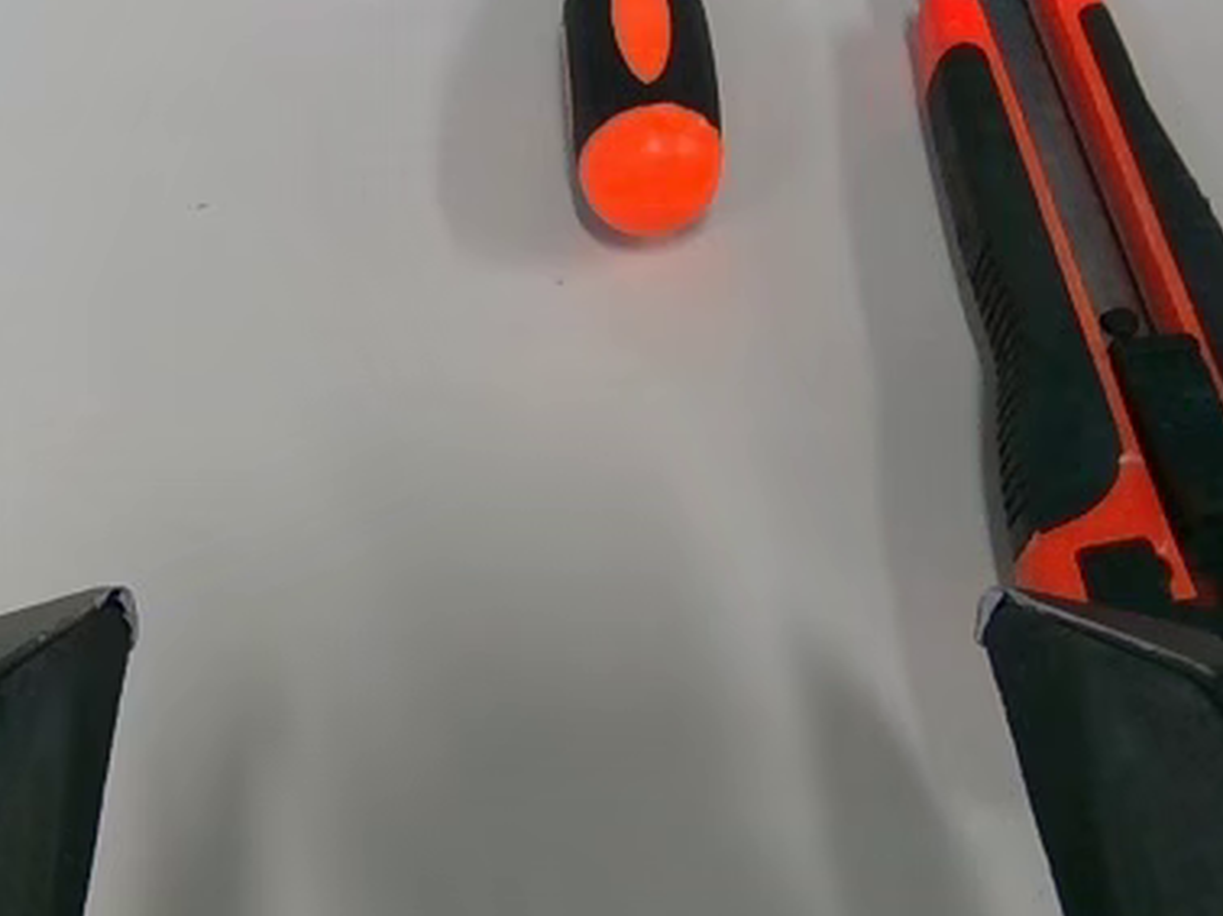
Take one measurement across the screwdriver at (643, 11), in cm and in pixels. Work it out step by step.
Actual size ≈ 2.1 cm
Endpoints: (564, 20), (699, 6)
Apparent size = sqrt((699 - 564)^2 + (20 - 6)^2) = 136 px
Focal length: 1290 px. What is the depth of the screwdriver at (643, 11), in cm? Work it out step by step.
Distance from the camera = focal length * actual size / apparent size = 1290 * 2.1 / 136 = 19.9 cm
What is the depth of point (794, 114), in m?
0.198
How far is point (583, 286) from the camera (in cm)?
19.0
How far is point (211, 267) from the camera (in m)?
0.201
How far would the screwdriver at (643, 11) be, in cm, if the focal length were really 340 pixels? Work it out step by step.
Distance from the camera = focal length * actual size / apparent size = 340 * 2.1 / 136 = 5.2 cm
